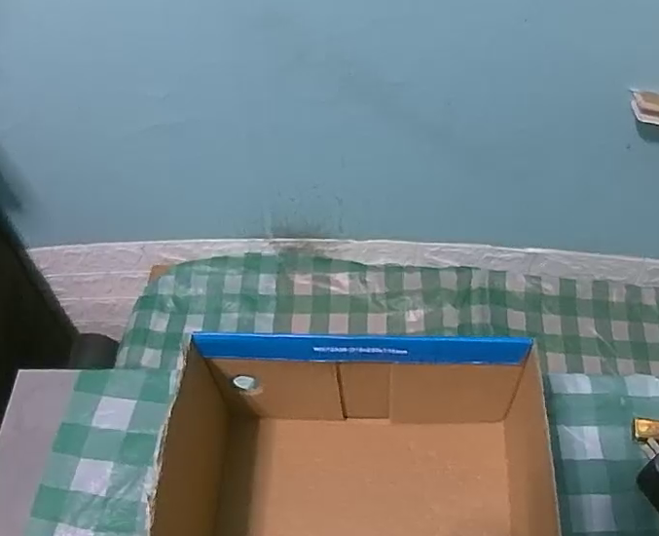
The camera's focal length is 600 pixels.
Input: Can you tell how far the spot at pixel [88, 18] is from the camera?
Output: Approx. 27.6 inches
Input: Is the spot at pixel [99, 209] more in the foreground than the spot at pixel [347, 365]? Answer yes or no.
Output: No
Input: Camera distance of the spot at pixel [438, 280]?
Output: Approx. 37.3 inches
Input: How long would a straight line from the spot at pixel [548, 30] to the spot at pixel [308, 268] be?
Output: Approx. 21.1 inches
